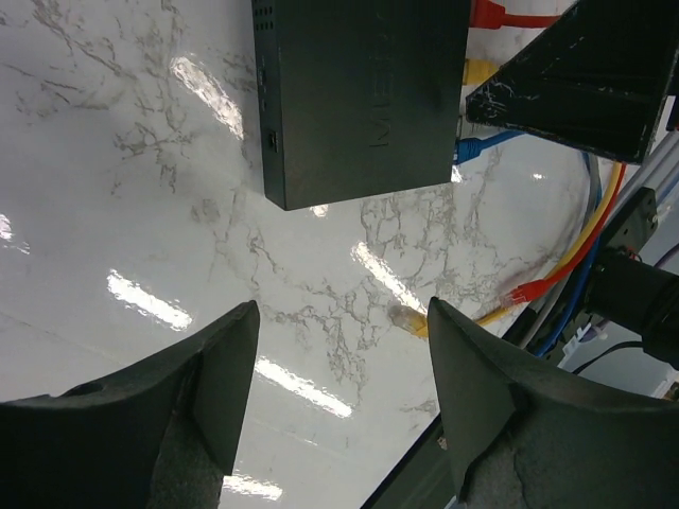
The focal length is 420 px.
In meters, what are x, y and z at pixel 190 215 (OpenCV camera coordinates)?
(-0.070, -0.018, 0.187)

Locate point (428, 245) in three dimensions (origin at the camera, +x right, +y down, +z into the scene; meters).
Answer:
(0.055, -0.007, 0.278)

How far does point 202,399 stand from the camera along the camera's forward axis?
9.1 centimetres

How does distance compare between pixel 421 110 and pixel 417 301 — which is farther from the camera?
pixel 417 301

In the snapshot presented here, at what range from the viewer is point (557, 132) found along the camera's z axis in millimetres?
174

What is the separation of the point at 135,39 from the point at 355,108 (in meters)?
0.089

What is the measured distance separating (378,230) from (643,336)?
0.911ft

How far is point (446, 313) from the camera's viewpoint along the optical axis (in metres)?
0.128

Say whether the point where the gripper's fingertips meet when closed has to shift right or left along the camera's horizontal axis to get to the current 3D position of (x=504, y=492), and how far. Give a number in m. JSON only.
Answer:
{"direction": "right", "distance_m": 0.032}

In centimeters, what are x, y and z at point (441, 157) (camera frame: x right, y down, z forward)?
(5.1, -5.2, 22.0)

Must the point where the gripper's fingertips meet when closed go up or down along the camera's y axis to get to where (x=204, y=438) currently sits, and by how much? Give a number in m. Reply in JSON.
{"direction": "down", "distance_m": 0.022}

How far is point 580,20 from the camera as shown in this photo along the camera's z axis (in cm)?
15.0

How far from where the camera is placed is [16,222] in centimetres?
15.4

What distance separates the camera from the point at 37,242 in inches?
6.29

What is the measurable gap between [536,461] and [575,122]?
0.487 feet

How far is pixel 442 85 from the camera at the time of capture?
0.663 ft

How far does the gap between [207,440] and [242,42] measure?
0.152m

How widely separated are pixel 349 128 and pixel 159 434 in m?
0.147

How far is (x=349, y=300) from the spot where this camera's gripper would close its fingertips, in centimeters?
11.1

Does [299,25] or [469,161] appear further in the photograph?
[469,161]

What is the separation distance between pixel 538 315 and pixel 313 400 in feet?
0.766

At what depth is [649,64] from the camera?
14.2cm

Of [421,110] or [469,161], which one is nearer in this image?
[421,110]

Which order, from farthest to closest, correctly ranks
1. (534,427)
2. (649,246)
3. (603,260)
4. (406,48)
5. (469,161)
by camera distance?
(649,246)
(603,260)
(469,161)
(406,48)
(534,427)

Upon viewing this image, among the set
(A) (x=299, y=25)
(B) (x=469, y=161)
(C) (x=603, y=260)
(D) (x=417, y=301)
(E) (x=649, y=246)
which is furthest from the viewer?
(E) (x=649, y=246)

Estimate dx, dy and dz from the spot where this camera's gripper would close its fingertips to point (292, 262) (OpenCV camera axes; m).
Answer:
(-0.027, -0.015, 0.076)

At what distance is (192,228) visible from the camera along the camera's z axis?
0.622 feet
